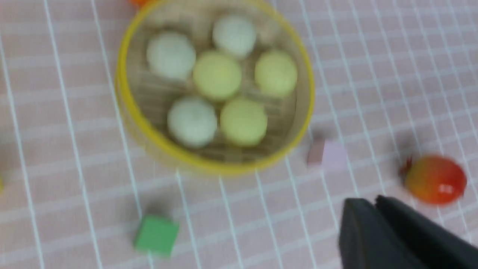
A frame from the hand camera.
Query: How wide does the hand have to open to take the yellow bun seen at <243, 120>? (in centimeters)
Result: around 5.0 centimetres
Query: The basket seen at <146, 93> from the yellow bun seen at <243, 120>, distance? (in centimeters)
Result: around 10.1 centimetres
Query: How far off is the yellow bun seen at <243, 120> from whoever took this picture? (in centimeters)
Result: around 34.0 centimetres
